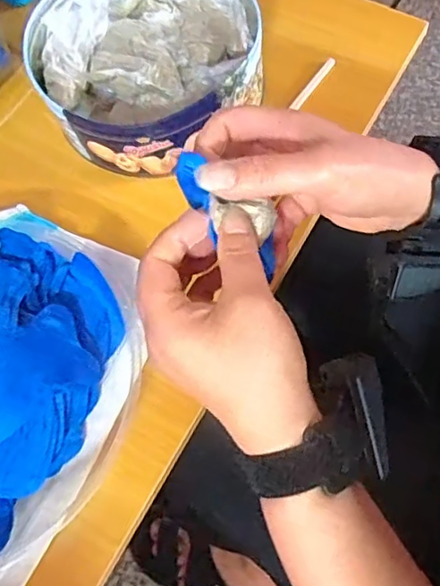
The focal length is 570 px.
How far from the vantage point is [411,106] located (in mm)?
1023

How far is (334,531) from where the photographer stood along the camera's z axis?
286 millimetres

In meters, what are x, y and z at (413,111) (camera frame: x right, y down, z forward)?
(0.365, -0.344, 1.021)

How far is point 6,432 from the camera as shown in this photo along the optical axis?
16.12 inches

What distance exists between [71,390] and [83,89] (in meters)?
0.250

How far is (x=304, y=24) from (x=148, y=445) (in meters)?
0.402

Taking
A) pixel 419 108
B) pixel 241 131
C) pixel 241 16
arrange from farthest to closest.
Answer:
pixel 419 108, pixel 241 16, pixel 241 131

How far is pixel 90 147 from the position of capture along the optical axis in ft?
1.566

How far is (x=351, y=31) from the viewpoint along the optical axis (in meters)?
0.518

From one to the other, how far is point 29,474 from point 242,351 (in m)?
0.193

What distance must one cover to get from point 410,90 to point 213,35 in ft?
2.248

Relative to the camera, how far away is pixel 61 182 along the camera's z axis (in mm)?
501

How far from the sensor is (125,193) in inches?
19.20

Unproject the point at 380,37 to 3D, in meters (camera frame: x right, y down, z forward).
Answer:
(0.154, -0.247, 0.519)

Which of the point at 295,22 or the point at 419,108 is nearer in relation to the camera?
the point at 295,22

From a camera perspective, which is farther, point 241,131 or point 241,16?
point 241,16

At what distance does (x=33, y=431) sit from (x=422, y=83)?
0.949 meters

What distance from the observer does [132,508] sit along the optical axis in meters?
0.403

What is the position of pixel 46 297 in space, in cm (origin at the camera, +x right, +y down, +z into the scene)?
(-12.9, 0.1, 45.7)

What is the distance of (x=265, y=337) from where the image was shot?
29.0 centimetres

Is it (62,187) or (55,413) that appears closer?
(55,413)

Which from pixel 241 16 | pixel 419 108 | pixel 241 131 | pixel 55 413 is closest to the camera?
pixel 241 131

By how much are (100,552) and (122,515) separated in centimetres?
2.4
